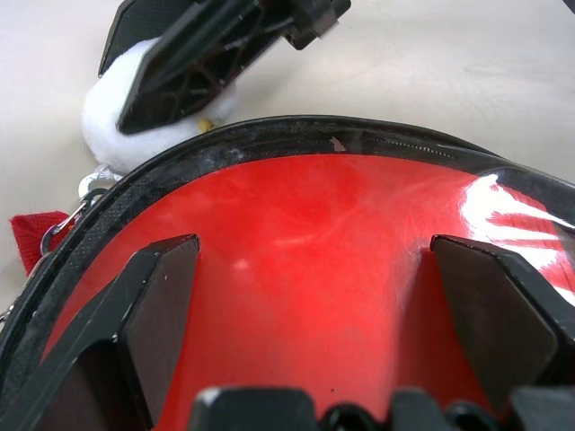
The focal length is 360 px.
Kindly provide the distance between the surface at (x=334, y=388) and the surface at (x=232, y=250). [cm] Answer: Estimated: 4.9 centimeters.
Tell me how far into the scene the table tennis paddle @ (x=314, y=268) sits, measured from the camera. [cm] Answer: I'd estimate 10.6 centimeters.
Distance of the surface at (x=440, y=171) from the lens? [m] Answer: 0.124 meters, roughly.
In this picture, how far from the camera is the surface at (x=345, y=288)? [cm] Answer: Roughly 10.2 centimeters.
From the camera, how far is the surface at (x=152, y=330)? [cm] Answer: Its depth is about 6.7 centimeters.
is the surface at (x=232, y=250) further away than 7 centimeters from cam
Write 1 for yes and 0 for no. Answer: 1
